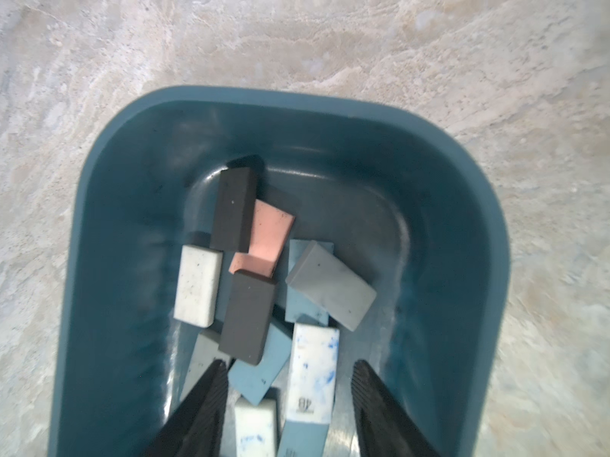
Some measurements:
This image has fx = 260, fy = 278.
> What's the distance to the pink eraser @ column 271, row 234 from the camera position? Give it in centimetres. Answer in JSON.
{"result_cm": 14.7}
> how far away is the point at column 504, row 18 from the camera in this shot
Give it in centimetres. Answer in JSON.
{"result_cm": 13.8}
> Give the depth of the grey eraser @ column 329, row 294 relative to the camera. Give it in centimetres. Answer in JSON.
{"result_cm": 13.4}
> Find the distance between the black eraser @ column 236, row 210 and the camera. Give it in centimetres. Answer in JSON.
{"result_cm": 14.2}
